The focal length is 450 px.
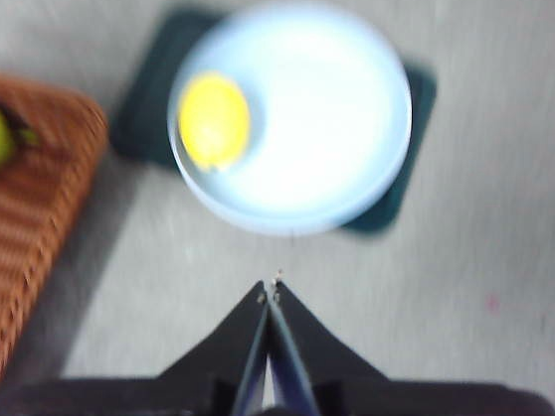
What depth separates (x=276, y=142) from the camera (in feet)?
1.26

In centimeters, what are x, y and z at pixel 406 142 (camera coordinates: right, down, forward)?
(9.9, -5.1, 34.9)

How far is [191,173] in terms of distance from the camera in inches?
14.35

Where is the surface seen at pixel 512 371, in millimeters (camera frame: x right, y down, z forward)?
(168, 118, 326)

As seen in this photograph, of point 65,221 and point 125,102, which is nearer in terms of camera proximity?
point 65,221

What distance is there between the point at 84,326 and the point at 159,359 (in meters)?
0.07

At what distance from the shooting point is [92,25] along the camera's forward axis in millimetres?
452

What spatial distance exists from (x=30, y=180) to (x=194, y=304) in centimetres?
18.4

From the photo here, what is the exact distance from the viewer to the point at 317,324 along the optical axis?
0.10 metres

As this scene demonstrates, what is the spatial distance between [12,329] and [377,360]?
255mm

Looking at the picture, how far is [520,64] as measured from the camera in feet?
1.31

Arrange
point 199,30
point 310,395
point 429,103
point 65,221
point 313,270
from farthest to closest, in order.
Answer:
point 199,30 > point 429,103 > point 313,270 > point 65,221 > point 310,395

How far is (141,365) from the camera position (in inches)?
13.68

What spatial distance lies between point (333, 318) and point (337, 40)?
0.24 metres

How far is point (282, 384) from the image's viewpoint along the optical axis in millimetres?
102

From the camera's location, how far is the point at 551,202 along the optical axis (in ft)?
1.18

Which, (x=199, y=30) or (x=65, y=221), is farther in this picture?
(x=199, y=30)

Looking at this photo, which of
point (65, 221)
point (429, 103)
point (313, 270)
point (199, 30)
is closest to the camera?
point (65, 221)

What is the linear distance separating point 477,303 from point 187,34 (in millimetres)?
350

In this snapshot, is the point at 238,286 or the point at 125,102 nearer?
the point at 238,286

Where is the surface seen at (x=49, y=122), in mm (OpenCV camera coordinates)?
(-193, -73, 378)

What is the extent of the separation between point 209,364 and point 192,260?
0.29 metres

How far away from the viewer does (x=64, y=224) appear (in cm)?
32.3
